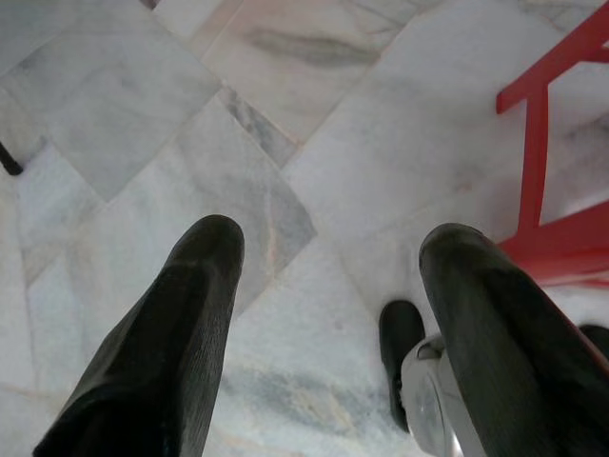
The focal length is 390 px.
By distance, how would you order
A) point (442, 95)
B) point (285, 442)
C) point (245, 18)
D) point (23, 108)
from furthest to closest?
point (23, 108) > point (245, 18) > point (442, 95) > point (285, 442)

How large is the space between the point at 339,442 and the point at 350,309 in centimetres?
20.0

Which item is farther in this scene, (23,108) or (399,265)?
(23,108)

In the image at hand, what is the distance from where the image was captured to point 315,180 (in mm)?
656

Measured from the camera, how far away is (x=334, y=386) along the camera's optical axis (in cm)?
59.3

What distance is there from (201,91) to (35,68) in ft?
1.371

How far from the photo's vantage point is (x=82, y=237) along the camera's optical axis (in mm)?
700

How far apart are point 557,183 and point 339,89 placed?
38.7 cm

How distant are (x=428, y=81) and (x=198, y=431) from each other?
0.695 m

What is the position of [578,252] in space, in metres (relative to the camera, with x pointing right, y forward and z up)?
(0.271, 0.384, -0.028)

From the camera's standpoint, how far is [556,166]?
1.993 ft

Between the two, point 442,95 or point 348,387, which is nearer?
point 348,387

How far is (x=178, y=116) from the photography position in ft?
2.346

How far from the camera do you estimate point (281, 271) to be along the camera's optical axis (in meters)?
0.638

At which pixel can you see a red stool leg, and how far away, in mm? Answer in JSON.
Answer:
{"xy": [537, 157], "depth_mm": 495}

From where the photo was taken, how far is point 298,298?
62.8 centimetres

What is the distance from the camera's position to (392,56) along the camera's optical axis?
0.677 meters

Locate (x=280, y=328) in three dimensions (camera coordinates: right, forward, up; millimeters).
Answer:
(-46, 625, -169)
